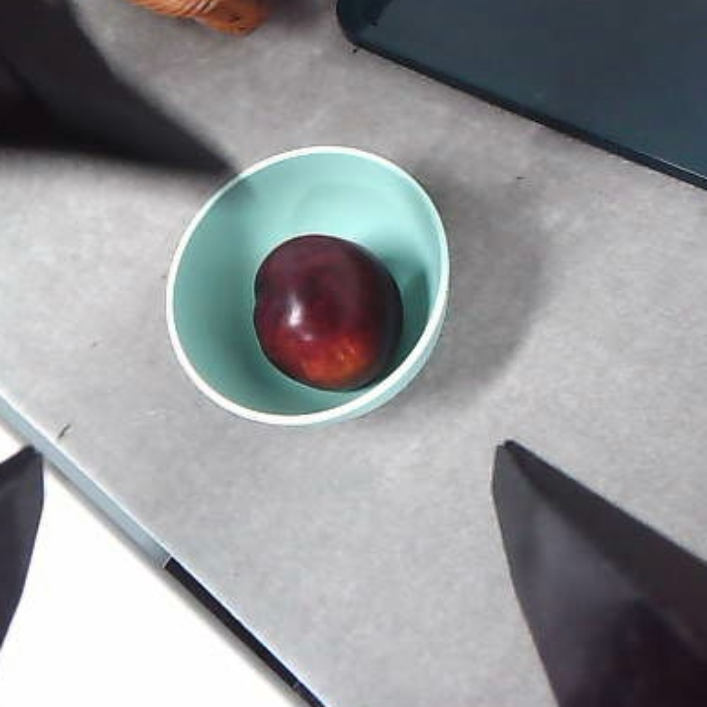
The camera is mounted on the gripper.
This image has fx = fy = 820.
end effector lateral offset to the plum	2.2 centimetres to the right
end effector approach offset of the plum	18.6 centimetres
